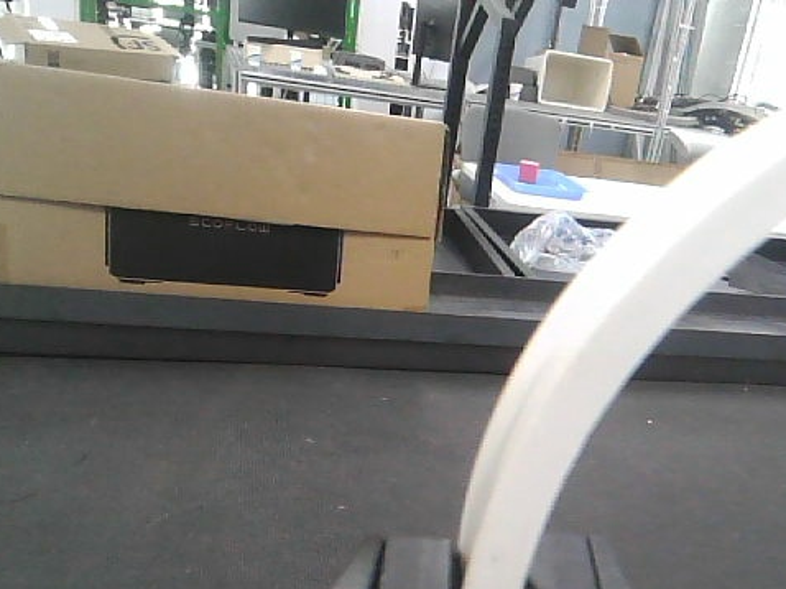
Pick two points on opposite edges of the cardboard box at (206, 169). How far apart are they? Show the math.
True span ≈ 21.6 cm
Edges: (197, 295), (213, 93)
Span in the image = √((213 - 197)² + (295 - 93)²) = 203 px
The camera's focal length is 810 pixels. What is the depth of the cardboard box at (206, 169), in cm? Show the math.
Depth = focal length × true span / span in the image = 810 × 21.6 / 203 = 86.2 cm
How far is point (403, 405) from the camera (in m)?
0.900
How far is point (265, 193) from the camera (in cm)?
88.5
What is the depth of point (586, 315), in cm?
8.9
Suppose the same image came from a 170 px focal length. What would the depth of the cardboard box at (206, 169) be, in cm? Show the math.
Depth = focal length × true span / span in the image = 170 × 21.6 / 203 = 18.1 cm
